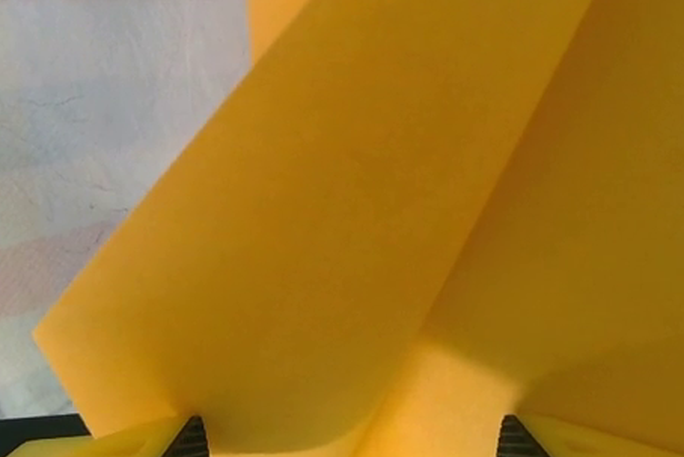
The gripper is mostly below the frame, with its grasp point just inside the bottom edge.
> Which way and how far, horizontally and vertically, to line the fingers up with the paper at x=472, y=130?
1.5 cm right and 5.0 cm up.
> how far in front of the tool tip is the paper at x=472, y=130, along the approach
Approx. 0.5 cm.
